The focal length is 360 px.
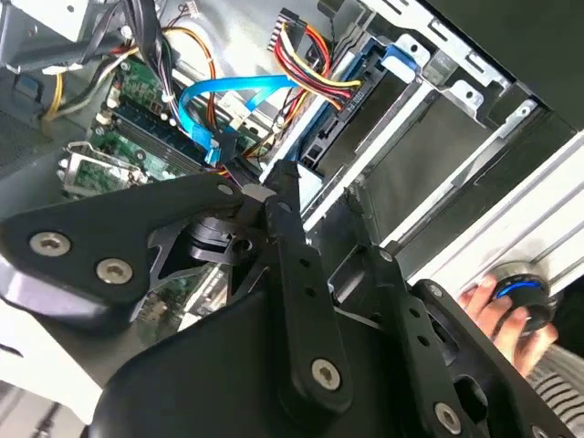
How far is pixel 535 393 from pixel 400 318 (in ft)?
0.127

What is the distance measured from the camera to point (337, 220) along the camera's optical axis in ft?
0.474

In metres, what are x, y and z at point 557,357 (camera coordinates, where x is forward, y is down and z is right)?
(0.653, 0.255, 0.487)

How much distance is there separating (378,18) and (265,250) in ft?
0.461

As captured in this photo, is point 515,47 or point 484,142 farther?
point 484,142

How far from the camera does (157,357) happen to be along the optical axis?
60 millimetres

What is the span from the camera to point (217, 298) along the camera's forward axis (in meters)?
0.430

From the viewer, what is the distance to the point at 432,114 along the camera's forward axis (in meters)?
0.299

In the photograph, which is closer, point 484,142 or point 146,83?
point 484,142

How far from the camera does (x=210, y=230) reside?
0.102 metres

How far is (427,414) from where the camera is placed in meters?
0.064

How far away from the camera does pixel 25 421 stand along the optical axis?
119.8 centimetres

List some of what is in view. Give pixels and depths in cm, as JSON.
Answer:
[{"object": "round black button", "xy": [522, 294], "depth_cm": 38.5}]

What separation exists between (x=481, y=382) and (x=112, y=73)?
35.2cm

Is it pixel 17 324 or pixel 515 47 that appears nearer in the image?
pixel 17 324

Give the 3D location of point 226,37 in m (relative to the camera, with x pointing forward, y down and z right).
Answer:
(0.314, -0.156, -0.055)

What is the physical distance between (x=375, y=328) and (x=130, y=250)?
60mm

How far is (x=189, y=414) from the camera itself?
5.4cm
